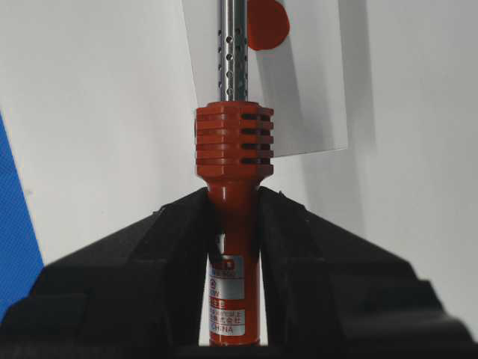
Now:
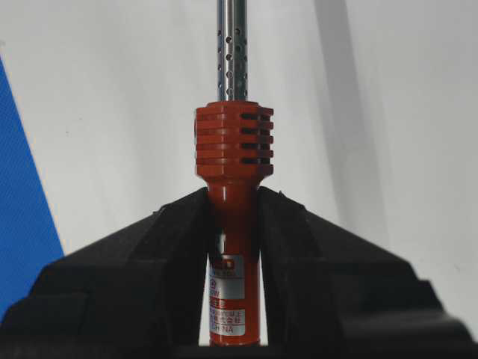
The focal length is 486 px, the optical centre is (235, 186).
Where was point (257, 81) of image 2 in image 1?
hidden
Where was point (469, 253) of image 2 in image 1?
out of view
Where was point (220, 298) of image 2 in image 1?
moved
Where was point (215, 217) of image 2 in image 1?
moved
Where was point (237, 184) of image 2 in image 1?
moved
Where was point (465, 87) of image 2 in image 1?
out of view
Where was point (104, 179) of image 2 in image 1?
hidden
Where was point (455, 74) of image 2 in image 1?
out of view
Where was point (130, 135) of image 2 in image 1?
hidden
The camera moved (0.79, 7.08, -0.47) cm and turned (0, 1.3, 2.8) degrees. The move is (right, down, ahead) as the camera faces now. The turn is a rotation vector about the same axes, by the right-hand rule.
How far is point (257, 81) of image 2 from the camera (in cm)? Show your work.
Same point in image 1: hidden, so can't triangulate
Depth ≈ 22.1 cm
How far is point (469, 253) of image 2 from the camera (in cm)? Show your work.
Same point in image 1: out of view, so can't triangulate
Depth ≈ 24.0 cm
